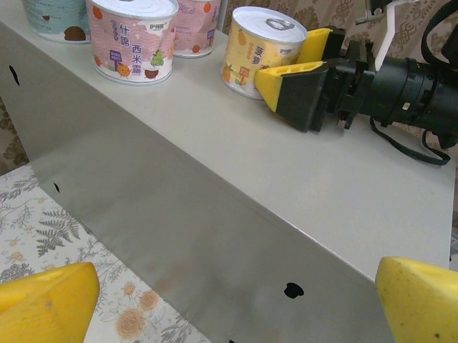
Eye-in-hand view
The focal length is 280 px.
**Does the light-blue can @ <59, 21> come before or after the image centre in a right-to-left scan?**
After.

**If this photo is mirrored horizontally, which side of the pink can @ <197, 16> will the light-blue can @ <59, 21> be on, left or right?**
Right.

